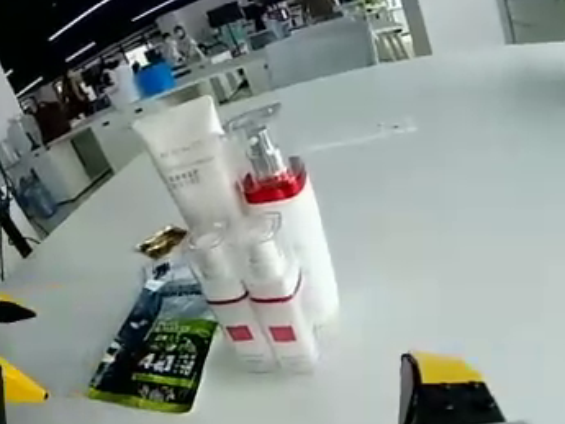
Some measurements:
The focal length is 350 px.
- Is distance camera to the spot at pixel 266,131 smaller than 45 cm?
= Yes
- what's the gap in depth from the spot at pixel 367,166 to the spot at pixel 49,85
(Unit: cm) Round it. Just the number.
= 368
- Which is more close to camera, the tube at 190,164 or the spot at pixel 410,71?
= tube at 190,164
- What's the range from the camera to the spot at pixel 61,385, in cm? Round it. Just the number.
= 25
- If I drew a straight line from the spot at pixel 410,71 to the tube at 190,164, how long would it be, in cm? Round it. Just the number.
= 84
